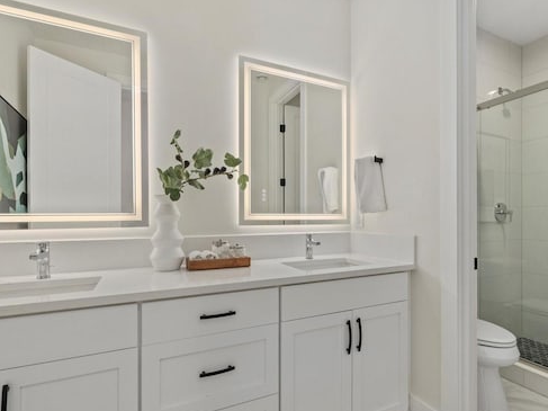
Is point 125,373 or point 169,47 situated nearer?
point 125,373

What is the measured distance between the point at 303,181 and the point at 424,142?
0.77 meters

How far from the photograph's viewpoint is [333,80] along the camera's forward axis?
2.20 meters

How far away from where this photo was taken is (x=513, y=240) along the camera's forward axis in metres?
2.40

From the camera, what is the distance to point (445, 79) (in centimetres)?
147

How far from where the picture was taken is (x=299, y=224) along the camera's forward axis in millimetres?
2090

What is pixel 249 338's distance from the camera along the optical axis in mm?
1248

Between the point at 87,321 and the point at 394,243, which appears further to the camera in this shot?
the point at 394,243

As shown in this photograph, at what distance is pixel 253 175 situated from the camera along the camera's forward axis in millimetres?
1959

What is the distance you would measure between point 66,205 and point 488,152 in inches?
108

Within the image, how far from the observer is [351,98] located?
2.23 meters

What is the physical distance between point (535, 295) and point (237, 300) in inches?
93.3

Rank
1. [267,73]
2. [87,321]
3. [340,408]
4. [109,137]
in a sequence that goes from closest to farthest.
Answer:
[87,321] → [340,408] → [109,137] → [267,73]

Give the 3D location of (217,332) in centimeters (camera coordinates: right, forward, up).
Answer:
(-20, 120, -46)

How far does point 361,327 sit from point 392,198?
0.74 metres

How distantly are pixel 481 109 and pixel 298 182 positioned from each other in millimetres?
1610

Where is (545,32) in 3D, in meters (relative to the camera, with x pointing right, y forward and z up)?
(2.10, 2.44, 1.34)

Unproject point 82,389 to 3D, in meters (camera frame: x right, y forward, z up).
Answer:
(-0.57, 1.03, -0.55)

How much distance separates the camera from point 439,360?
1481 mm

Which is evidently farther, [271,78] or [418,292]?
[271,78]

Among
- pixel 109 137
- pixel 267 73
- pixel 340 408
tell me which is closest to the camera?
pixel 340 408

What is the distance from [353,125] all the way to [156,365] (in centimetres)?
177

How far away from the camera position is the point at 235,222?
6.26 ft
